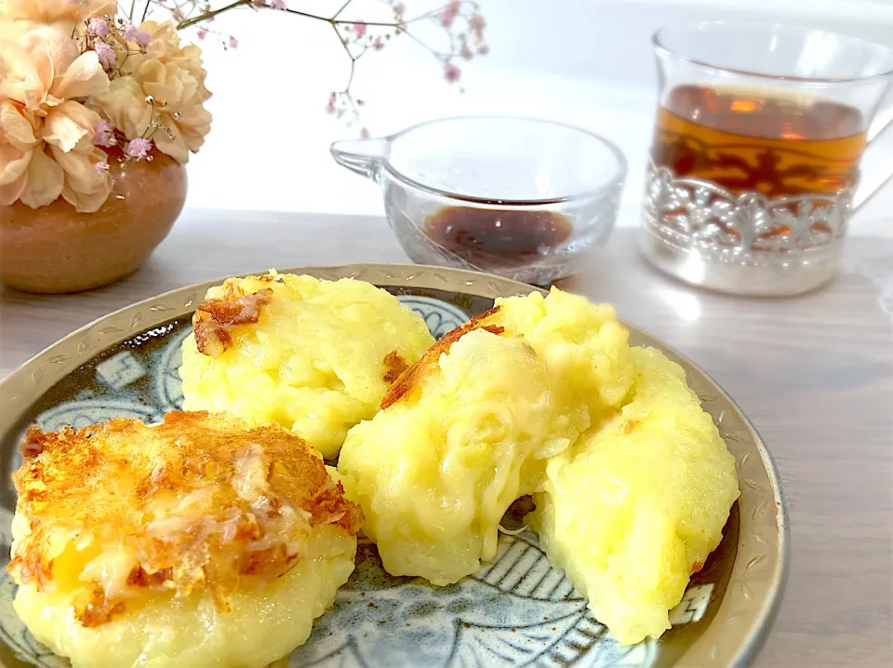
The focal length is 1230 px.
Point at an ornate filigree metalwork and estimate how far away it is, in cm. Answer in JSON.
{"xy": [742, 220], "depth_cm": 40.6}
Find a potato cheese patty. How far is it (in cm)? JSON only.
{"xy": [638, 501], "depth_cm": 27.0}
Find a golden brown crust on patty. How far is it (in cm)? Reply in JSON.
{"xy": [173, 503], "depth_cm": 26.6}
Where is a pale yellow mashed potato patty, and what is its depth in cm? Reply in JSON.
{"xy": [481, 430], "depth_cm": 28.5}
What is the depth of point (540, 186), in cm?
45.1
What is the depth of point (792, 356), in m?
0.382
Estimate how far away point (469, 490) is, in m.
0.283
